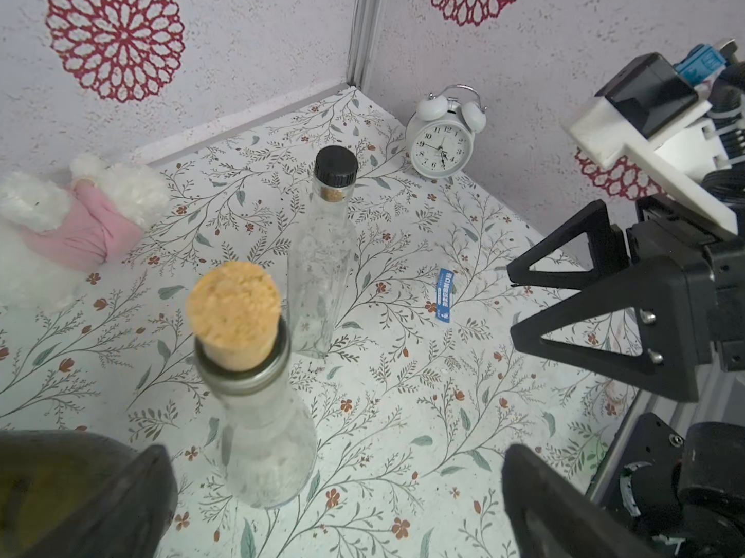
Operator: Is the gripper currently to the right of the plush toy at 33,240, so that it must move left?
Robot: yes
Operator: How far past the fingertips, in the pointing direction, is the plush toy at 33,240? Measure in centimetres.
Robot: 25.6
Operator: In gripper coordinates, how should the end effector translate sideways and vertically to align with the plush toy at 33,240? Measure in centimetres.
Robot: left 30.8 and down 4.6
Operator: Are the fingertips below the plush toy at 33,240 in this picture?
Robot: yes
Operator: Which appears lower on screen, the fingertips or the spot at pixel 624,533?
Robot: the spot at pixel 624,533
